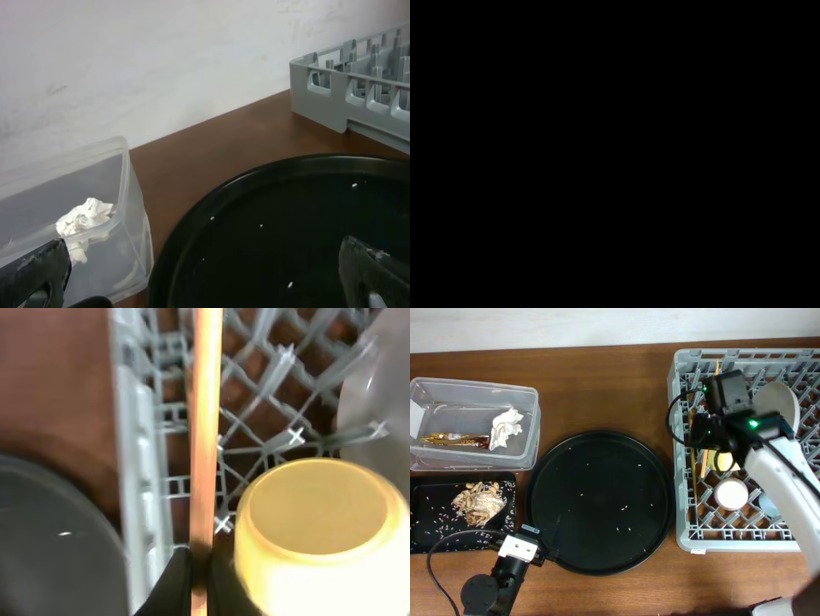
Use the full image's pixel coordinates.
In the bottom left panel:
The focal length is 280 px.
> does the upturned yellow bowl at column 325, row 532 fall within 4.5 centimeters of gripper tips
no
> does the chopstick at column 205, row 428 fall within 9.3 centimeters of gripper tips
yes
